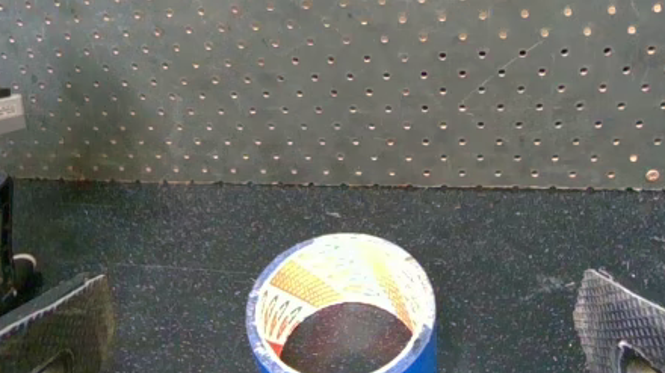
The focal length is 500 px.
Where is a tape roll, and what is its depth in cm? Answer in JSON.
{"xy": [343, 269], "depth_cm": 27.2}
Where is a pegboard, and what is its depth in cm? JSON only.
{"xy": [532, 20], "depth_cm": 30.7}
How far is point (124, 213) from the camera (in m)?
0.391
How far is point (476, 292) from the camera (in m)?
0.286
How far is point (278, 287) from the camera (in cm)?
25.1
